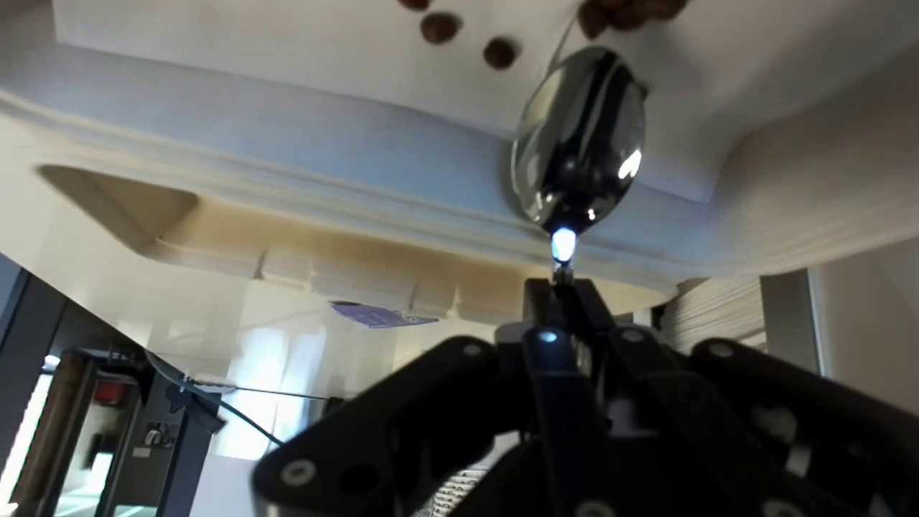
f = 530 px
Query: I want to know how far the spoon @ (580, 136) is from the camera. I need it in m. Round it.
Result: 0.14
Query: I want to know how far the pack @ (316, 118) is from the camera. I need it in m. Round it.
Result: 0.15
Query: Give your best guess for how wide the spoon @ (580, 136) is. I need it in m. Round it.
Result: 0.04
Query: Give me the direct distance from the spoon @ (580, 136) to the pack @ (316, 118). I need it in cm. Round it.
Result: 8
